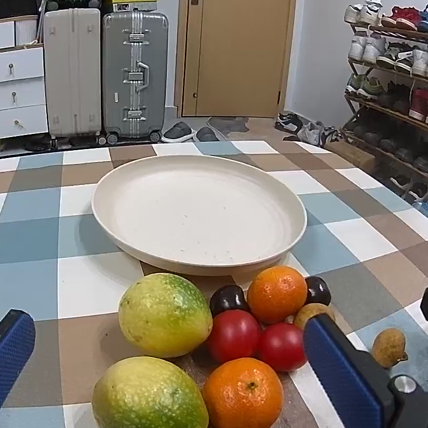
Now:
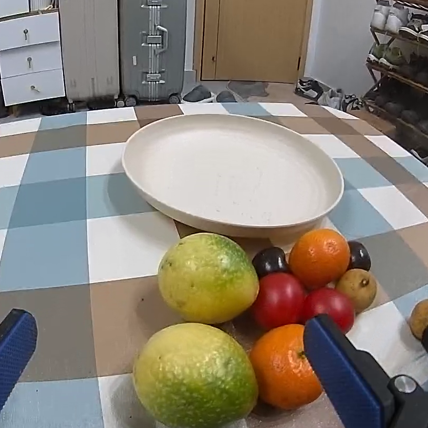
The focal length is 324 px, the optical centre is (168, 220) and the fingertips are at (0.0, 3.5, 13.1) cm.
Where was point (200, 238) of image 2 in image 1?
[156, 278]
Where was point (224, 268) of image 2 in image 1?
[177, 306]
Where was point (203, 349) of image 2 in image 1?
[152, 380]
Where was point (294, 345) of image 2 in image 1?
[244, 377]
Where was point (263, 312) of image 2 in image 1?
[218, 346]
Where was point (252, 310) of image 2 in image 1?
[207, 345]
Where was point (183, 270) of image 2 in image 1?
[138, 308]
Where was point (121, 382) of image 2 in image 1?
[84, 409]
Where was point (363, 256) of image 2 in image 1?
[323, 290]
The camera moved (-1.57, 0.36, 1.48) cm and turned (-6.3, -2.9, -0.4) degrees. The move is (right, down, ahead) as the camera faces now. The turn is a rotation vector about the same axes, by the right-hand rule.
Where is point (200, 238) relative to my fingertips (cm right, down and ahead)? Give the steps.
In image 1: (156, 278)
Lens distortion: small
Without the rotation = (156, 278) rotated by (6.3, 2.9, 0.4) degrees = (172, 242)
Disparity in x = 172 − 200 = -28 px
Pixels from centre = 172 − 168 = 4 px
Depth = (focal length × move right − pixels from centre × move ahead) ÷ disparity = (324 × (-1.57) − 4 × 1.48) ÷ (-28) = (-508.68 − 5.92) ÷ (-28) = -514.6 ÷ (-28) = 18.4 cm
Right of the camera = (x − centre x) × depth ÷ focal length = (200 − 168) × 18.4 ÷ 324 = 1.8 cm
Down from the camera = (y − centre y) × depth ÷ focal length = (238 − 220) × 18.4 ÷ 324 = 1.0 cm
Offset = (right, down, depth) − fingertips = (1.8, 1.0, 18.4) − (0.0, 3.5, 13.1) = (1.8, -2.5, 5.3) cm
Between the fingers? no
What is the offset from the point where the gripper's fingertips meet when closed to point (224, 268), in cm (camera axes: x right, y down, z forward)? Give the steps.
In image 1: (177, 306)
Lens distortion: small
Without the rotation = (177, 306) rotated by (6.3, 2.9, 0.4) degrees = (193, 269)
Disparity in x = 193 − 224 = -31 px
Pixels from centre = 193 − 168 = 25 px
Depth = (focal length × move right − pixels from centre × move ahead) ÷ disparity = (324 × (-1.57) − 25 × 1.48) ÷ (-31) = (-508.68 − 37) ÷ (-31) = -545.68 ÷ (-31) = 17.6 cm
Right of the camera = (x − centre x) × depth ÷ focal length = (224 − 168) × 17.6 ÷ 324 = 3.0 cm
Down from the camera = (y − centre y) × depth ÷ focal length = (268 − 220) × 17.6 ÷ 324 = 2.6 cm
Offset = (right, down, depth) − fingertips = (3.0, 2.6, 17.6) − (0.0, 3.5, 13.1) = (3.0, -0.9, 4.5) cm
Between the fingers? no
